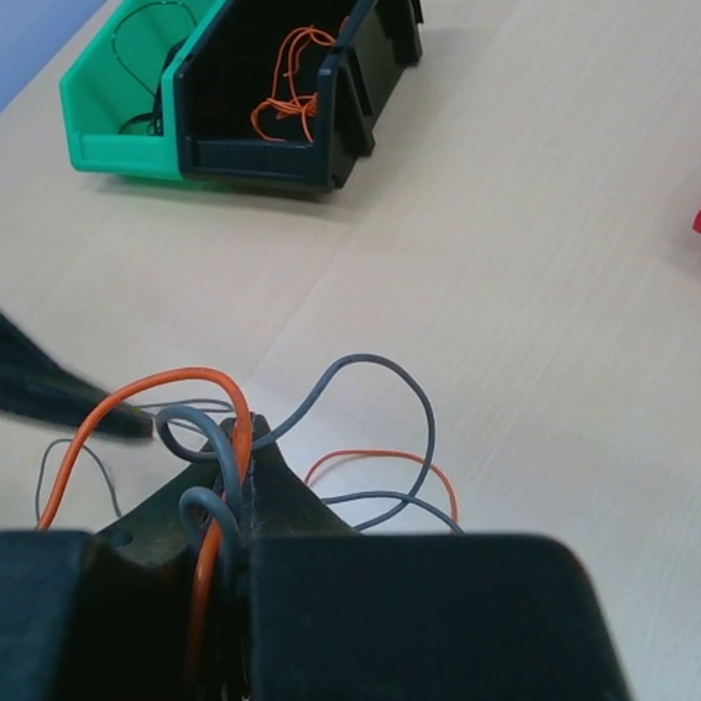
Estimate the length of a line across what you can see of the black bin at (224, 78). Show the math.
Actual size ≈ 14.3 cm
Opposite edges: (174, 95), (388, 95)
Size in the image = 388 − 174 = 214 px
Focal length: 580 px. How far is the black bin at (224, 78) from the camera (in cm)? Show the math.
Depth = focal length × actual size / size in the image = 580 × 14.3 / 214 = 38.8 cm
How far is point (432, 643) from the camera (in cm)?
3.0
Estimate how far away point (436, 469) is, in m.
0.263
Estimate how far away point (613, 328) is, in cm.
26.2
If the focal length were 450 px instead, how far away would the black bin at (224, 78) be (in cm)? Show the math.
Depth = focal length × actual size / size in the image = 450 × 14.3 / 214 = 30.1 cm
